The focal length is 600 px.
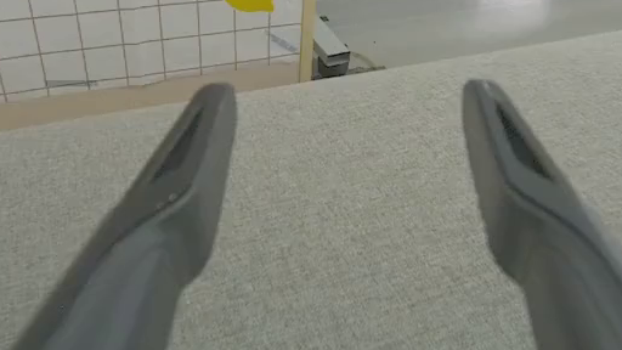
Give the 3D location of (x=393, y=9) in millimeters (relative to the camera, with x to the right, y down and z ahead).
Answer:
(166, -336, 1179)

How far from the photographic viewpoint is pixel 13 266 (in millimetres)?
211

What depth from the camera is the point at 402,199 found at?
0.798 ft

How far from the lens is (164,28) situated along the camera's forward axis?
0.78 metres

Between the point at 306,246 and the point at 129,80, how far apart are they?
658 millimetres

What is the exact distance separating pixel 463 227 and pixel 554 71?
16.1 cm

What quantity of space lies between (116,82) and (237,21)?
0.600 ft

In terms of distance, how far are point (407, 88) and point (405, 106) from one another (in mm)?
18

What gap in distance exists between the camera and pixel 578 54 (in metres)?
0.37

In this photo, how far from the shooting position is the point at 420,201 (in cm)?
24.4

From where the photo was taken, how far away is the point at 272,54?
33.99 inches

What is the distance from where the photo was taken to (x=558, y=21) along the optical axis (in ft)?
3.94

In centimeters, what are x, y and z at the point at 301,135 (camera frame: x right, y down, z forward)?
(-0.5, -1.9, 27.6)

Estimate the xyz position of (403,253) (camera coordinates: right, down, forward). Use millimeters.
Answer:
(33, 27, 221)

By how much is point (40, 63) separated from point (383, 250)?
2.182ft

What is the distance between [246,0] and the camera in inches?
31.04

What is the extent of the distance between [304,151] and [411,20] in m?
0.97

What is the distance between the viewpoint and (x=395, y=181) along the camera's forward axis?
25.3 centimetres
